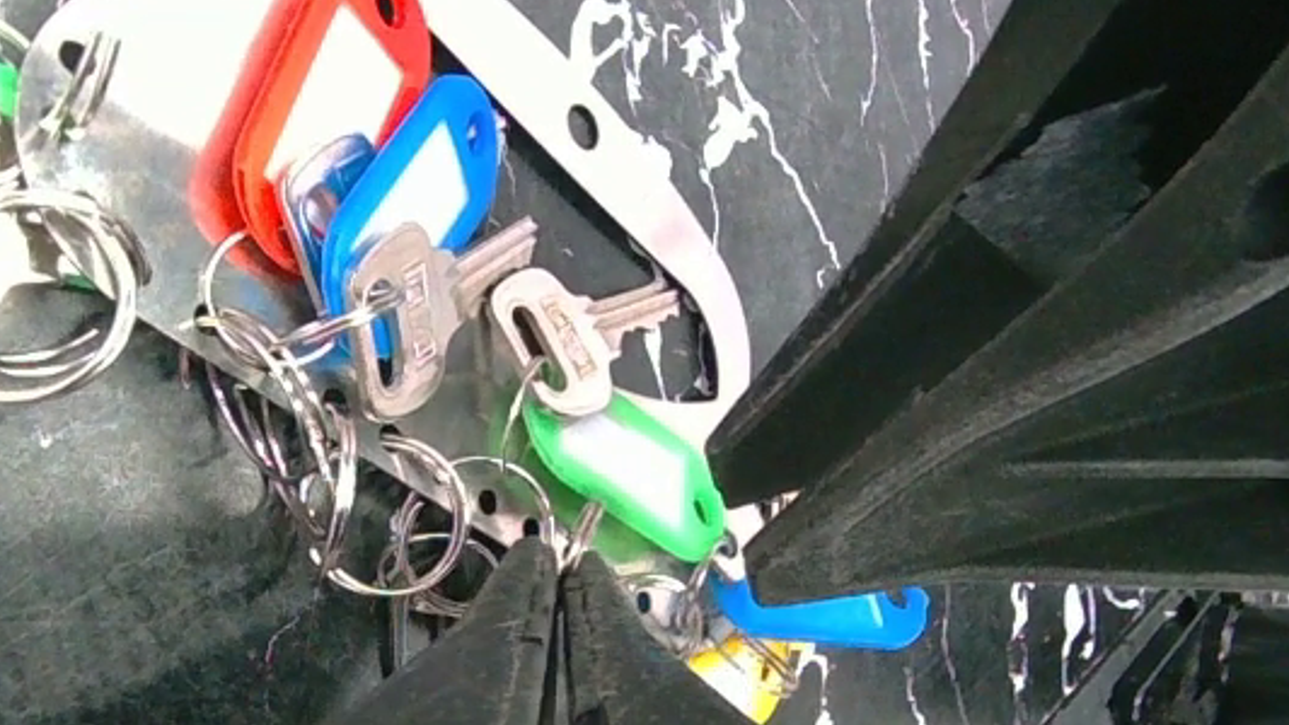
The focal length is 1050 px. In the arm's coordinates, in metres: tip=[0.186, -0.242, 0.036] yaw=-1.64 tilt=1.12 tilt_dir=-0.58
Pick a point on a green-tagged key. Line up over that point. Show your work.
Green-tagged key: pixel (617, 457)
Spot straight below the gripper: (453, 559)
Error right in the image ≈ 0.011 m
Error up in the image ≈ 0.016 m
Image right, in the arm's axes = (cos(yaw), sin(yaw)) = (cos(-1.64), sin(-1.64)) = (-0.069, -0.998)
Image up, in the arm's axes = (-sin(yaw), cos(yaw)) = (0.998, -0.069)
Move = error right · image right + error up · image up = 0.011 · (-0.069, -0.998) + 0.016 · (0.998, -0.069) = (0.015, -0.012) m
New position = tip + move = (0.186, -0.242) + (0.015, -0.012) = (0.201, -0.254) m
Length of the move = √(0.015² + (-0.012)²) = 0.019 m
Lined up before moving (within 0.02 m)? 0.019 < 0.02, so yes
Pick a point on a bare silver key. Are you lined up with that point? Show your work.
Bare silver key: pixel (438, 279)
Spot straight below the gripper: (453, 559)
Error right in the image ≈ -0.018 m
Error up in the image ≈ 0.040 m
Image right, in the arm's axes = (cos(yaw), sin(yaw)) = (cos(-1.64), sin(-1.64)) = (-0.069, -0.998)
Image up, in the arm's axes = (-sin(yaw), cos(yaw)) = (0.998, -0.069)
Move = error right · image right + error up · image up = -0.018 · (-0.069, -0.998) + 0.040 · (0.998, -0.069) = (0.041, 0.015) m
New position = tip + move = (0.186, -0.242) + (0.041, 0.015) = (0.227, -0.227) m
Length of the move = √(0.041² + 0.015²) = 0.044 m
Lined up (within 0.02 m)? 0.044 ≥ 0.02, so no
